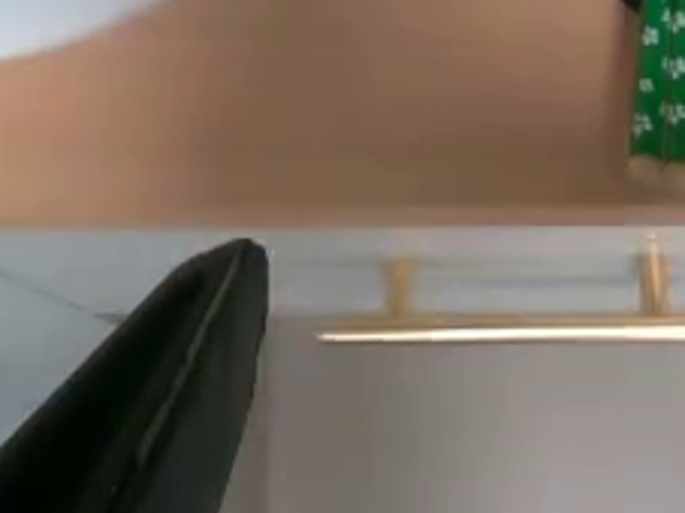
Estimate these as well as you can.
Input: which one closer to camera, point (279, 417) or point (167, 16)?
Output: point (167, 16)
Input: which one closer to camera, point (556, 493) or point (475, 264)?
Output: point (475, 264)
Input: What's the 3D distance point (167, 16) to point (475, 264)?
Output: 4.1in
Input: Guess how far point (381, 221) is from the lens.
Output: 9.9in
